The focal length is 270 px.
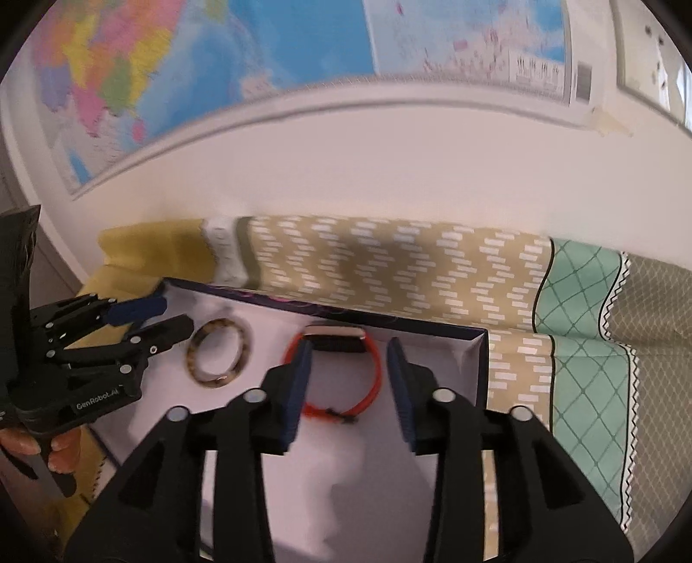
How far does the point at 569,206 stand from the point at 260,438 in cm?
24.0

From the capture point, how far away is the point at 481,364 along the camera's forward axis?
5.31 inches

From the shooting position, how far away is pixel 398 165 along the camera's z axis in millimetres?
182

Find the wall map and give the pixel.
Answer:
(536, 69)

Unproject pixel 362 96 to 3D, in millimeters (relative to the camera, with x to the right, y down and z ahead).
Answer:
(9, -123, 149)

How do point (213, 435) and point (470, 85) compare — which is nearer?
point (213, 435)

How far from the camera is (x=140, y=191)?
11.08 inches

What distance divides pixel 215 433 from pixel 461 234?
19.6 cm

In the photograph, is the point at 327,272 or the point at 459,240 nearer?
the point at 459,240

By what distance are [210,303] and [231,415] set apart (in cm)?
17.7

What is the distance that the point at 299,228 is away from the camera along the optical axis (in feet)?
0.748

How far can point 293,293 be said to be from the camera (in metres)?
0.263

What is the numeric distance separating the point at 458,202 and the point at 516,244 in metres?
0.057

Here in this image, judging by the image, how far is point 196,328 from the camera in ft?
0.692

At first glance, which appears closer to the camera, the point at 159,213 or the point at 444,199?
the point at 444,199

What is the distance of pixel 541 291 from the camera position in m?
0.186

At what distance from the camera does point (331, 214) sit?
0.751 ft

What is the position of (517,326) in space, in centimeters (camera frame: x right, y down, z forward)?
(14.7, 4.2, 19.5)
